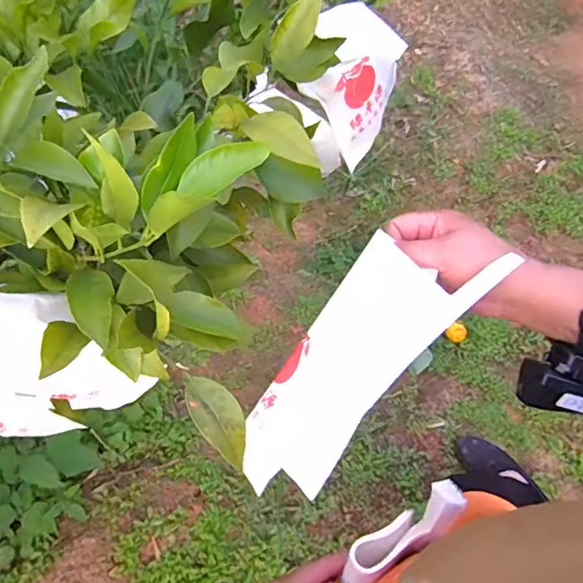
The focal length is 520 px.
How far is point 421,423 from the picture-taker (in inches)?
49.79

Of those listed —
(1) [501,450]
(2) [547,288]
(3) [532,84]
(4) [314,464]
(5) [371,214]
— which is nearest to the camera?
(2) [547,288]

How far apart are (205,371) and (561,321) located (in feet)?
3.512

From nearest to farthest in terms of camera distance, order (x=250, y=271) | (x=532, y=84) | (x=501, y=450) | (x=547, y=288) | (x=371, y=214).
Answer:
(x=547, y=288) < (x=250, y=271) < (x=501, y=450) < (x=371, y=214) < (x=532, y=84)

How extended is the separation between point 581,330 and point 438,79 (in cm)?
191.9

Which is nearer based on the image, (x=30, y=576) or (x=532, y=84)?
(x=30, y=576)

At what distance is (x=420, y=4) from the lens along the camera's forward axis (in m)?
2.305

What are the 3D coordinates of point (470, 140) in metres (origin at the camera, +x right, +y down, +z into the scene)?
(0.635, -0.538, 1.861)

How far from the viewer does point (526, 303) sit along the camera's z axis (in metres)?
0.369

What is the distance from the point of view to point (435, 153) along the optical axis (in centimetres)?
183.8

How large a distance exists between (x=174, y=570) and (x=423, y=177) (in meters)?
1.361

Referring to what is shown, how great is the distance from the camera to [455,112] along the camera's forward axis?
1.946 metres

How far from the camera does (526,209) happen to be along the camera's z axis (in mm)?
1679

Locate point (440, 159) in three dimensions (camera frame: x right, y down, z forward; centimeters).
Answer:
(51.6, -45.8, 181.1)

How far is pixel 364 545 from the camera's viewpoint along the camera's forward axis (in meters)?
0.434

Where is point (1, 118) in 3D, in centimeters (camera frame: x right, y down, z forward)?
(-17.6, -10.5, 31.7)

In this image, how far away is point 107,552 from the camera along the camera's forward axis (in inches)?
42.80

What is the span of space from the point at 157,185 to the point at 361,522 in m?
1.007

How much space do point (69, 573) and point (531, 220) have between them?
1.563 metres

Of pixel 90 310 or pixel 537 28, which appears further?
pixel 537 28

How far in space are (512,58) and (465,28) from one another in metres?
0.246

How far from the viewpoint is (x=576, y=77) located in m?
2.076

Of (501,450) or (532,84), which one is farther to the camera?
(532,84)
